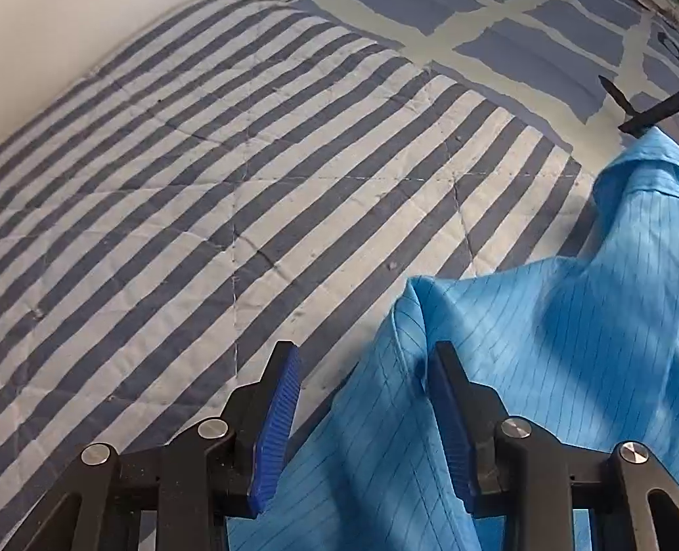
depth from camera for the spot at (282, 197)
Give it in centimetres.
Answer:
18.8 cm
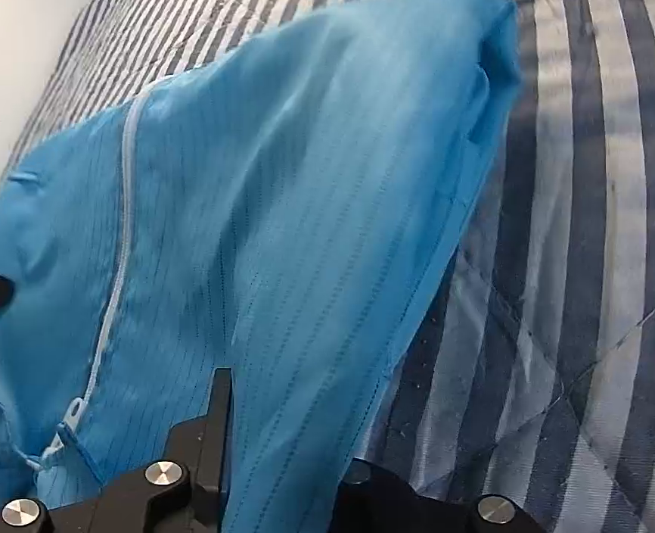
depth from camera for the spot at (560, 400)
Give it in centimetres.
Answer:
14.4 cm
